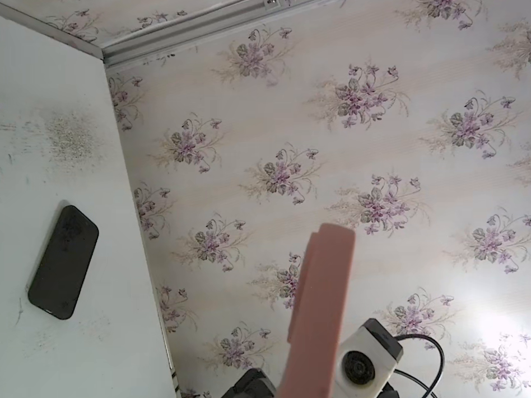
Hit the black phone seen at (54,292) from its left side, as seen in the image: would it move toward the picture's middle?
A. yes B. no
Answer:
A. yes
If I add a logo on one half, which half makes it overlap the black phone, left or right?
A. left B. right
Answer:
A. left
